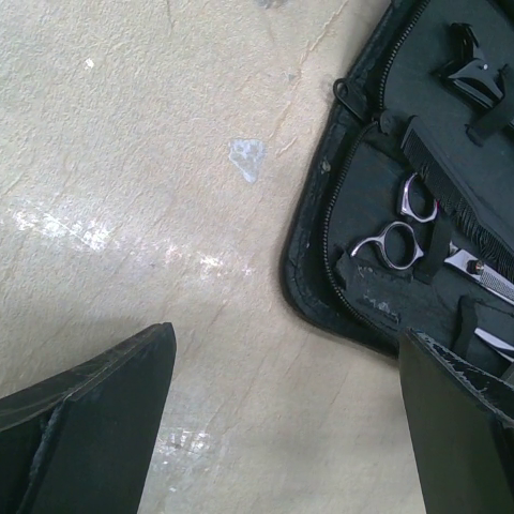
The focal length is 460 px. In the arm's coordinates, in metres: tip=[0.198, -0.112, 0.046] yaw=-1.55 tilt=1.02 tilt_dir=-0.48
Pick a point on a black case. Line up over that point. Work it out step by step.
Black case: pixel (363, 300)
Spot straight below the gripper: (225, 323)
Gap right in the picture ≈ 0.065 m
Gap up in the picture ≈ 0.007 m
Picture right, in the arm's axes = (cos(yaw), sin(yaw)) = (cos(-1.55), sin(-1.55)) = (0.021, -1.000)
Picture up, in the arm's axes = (-sin(yaw), cos(yaw)) = (1.000, 0.021)
Move = gap right · picture right + gap up · picture up = 0.065 · (0.021, -1.000) + 0.007 · (1.000, 0.021) = (0.008, -0.065) m
Target = tip + move = (0.198, -0.112) + (0.008, -0.065) = (0.206, -0.177) m
Distance to move = √(0.008² + (-0.065)²) = 0.065 m
Lined up before moving (within 0.02 m)? 0.065 ≥ 0.02, so no
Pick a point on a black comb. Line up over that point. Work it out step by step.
Black comb: pixel (420, 147)
Spot straight below the gripper: (225, 323)
Gap right in the picture ≈ 0.100 m
Gap up in the picture ≈ 0.081 m
Picture right, in the arm's axes = (cos(yaw), sin(yaw)) = (cos(-1.55), sin(-1.55)) = (0.021, -1.000)
Picture up, in the arm's axes = (-sin(yaw), cos(yaw)) = (1.000, 0.021)
Move = gap right · picture right + gap up · picture up = 0.100 · (0.021, -1.000) + 0.081 · (1.000, 0.021) = (0.083, -0.098) m
Target = tip + move = (0.198, -0.112) + (0.083, -0.098) = (0.281, -0.210) m
Distance to move = √(0.083² + (-0.098)²) = 0.128 m
Lined up before moving (within 0.02 m)? 0.128 ≥ 0.02, so no
